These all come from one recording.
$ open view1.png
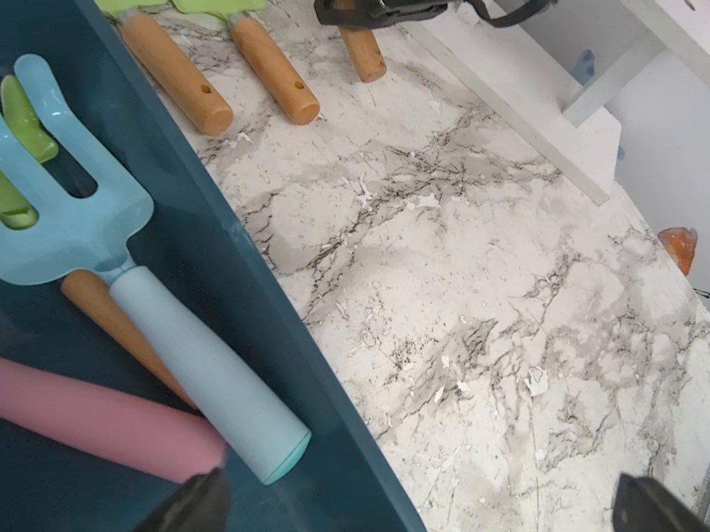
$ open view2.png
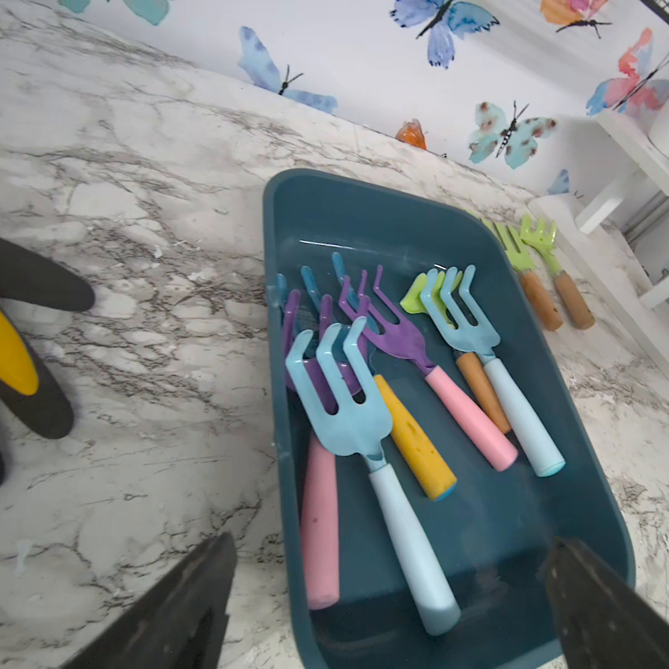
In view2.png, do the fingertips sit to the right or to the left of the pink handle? left
